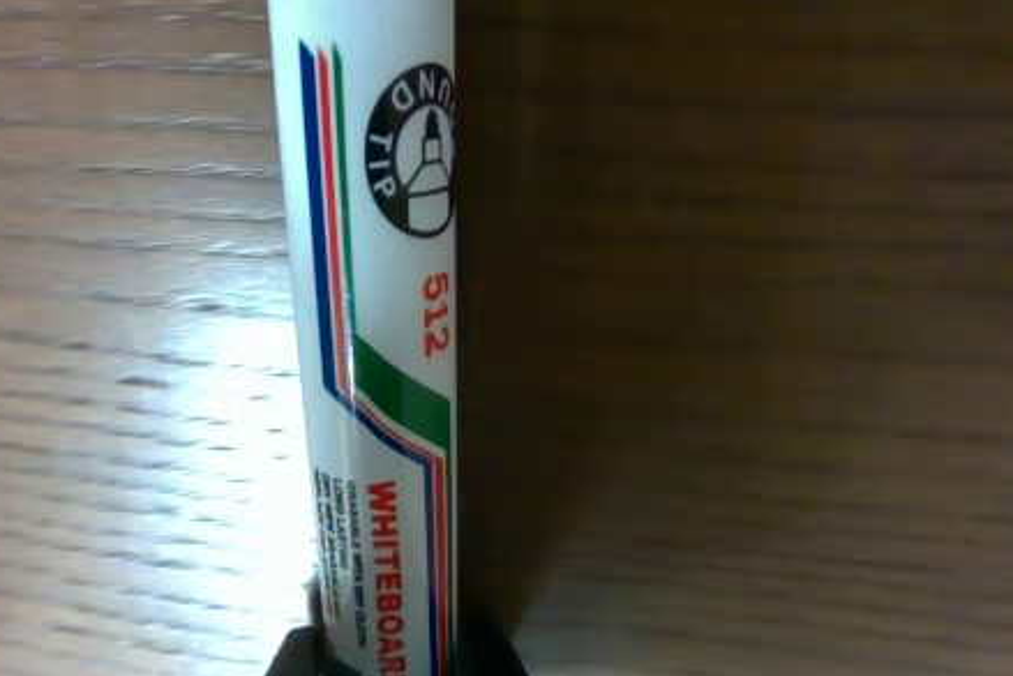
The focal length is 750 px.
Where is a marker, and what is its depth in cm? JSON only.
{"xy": [361, 44], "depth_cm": 5.3}
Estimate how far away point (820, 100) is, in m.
0.065
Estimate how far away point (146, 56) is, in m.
0.073
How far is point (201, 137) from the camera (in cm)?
7.5
